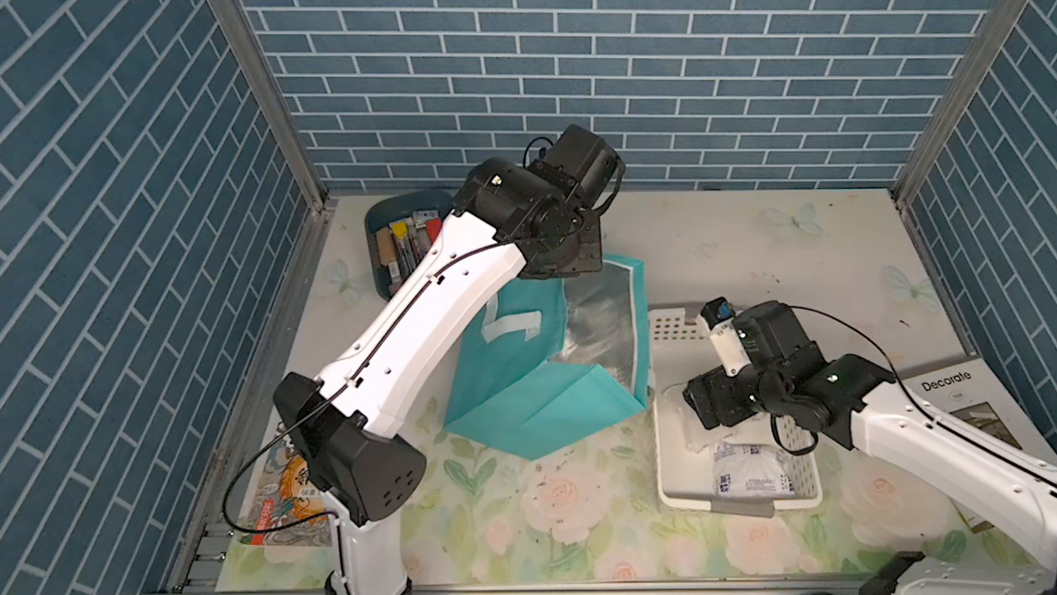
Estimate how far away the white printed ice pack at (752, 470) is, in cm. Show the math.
Real size ≈ 10.5 cm
Endpoints: (713, 470), (790, 470)
Size in pixels = 790 - 713 = 77 px
Focal length ≈ 620 px
Distance from the camera = focal length · real size / size in pixels = 620 · 10.5 / 77 = 84.5 cm
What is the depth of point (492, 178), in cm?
51.5
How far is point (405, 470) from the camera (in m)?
0.498
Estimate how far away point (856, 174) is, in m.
1.253
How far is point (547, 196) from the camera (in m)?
0.508
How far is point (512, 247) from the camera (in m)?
0.495
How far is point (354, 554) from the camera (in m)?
0.559
